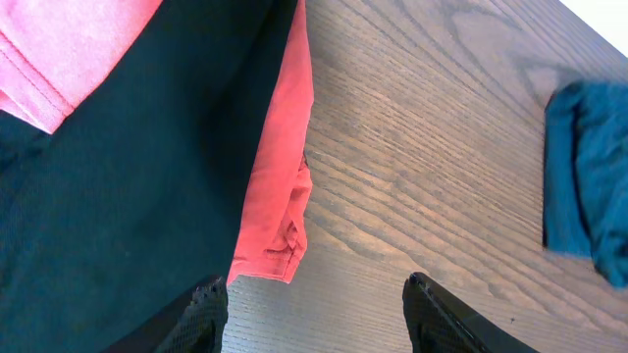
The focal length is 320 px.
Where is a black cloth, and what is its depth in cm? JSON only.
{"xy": [585, 210], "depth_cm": 37.0}
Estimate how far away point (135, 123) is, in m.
0.187
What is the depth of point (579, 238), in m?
0.372
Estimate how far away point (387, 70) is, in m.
0.288
